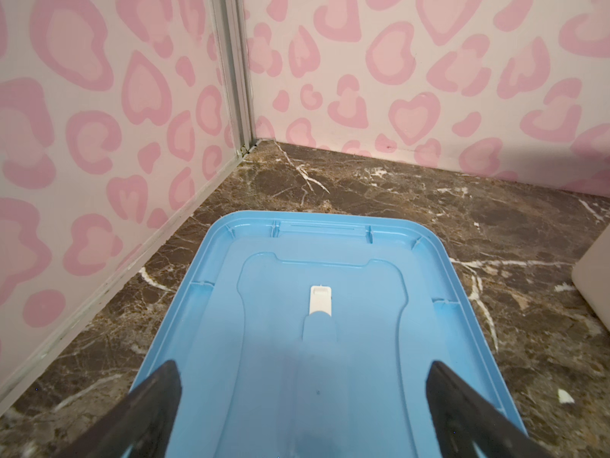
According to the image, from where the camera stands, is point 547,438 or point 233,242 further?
point 233,242

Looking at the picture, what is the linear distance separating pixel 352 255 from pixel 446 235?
0.394 feet

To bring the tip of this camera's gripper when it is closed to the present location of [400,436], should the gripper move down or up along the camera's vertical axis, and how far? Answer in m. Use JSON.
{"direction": "down", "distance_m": 0.071}

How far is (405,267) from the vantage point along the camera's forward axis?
0.26m

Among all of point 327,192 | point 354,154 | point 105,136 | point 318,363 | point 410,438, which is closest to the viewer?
point 410,438

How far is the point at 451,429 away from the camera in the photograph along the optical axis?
0.08m

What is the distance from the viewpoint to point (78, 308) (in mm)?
277

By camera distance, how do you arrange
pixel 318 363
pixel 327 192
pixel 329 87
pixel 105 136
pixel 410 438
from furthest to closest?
pixel 329 87
pixel 327 192
pixel 105 136
pixel 318 363
pixel 410 438

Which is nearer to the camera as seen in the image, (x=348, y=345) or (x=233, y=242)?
(x=348, y=345)

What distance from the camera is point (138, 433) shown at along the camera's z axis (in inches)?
2.80

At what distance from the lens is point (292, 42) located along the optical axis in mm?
395

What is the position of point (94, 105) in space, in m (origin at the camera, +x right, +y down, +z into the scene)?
(-0.211, -0.116, 0.254)

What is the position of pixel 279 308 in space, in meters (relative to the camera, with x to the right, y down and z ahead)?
(-0.023, 0.065, 0.224)

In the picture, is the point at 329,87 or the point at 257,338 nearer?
the point at 257,338

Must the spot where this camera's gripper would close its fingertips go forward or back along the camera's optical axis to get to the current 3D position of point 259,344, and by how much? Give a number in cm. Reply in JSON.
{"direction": "forward", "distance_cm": 10.8}

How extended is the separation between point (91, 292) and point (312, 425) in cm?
28.2

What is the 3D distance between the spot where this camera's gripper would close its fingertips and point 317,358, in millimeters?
110

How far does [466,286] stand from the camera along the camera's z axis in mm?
250

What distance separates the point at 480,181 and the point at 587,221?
12.1cm

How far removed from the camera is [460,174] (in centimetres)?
39.0

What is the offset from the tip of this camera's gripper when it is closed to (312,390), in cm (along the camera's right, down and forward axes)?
(0.7, 5.5, 8.6)

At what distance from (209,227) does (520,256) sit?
0.35 m

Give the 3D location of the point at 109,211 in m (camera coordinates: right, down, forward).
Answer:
(-0.224, -0.019, 0.290)

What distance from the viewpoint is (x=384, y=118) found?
0.42 m

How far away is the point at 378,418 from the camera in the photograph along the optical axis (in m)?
0.17

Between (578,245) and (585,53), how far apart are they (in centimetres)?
21.6

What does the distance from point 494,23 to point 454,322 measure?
343 millimetres
